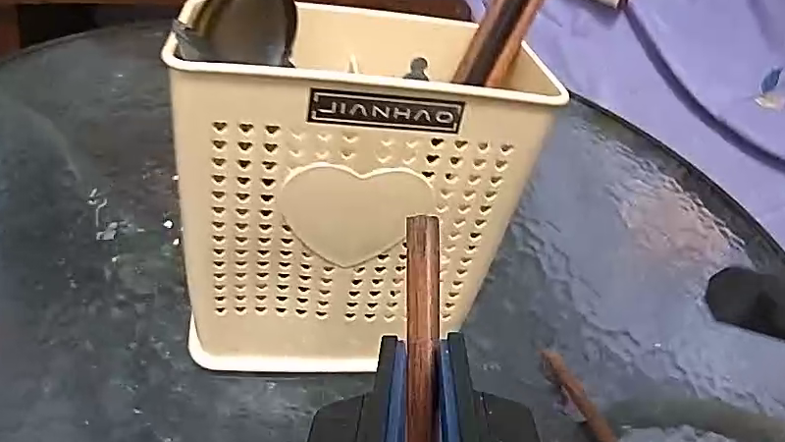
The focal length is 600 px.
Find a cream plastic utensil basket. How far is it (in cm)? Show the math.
Position in the image: (303, 167)
Edges: (180, 201), (533, 167)
Size in the image = √((533 - 180)² + (201 - 167)²) = 355 px
Physical size ≈ 13.2 cm
Distance from the camera = focal length × physical size / size in the image = 600 × 13.2 / 355 = 22.3 cm
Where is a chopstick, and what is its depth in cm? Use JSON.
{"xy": [553, 361], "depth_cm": 31.5}
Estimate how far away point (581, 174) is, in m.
0.498
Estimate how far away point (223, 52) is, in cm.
20.7
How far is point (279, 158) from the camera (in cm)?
20.2
